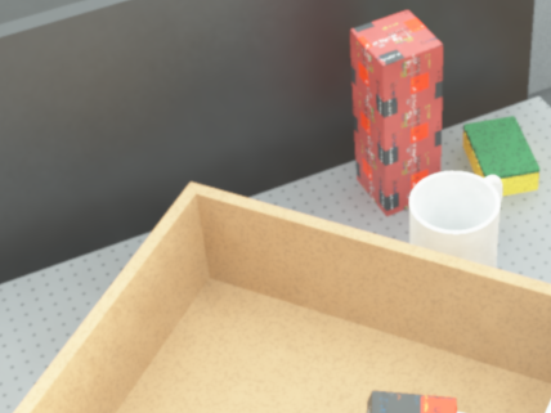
The camera sees the box near 395,107 at a depth of 1.236 m.
The mug near 457,211 appears at a camera distance of 1.268 m.
The camera's distance to the surface at 492,393 comes out to 1.153 m.
The camera is separated from the sponge near 501,153 by 1.342 m.
The distance from the camera to the surface at 88,18 is 1.195 m.
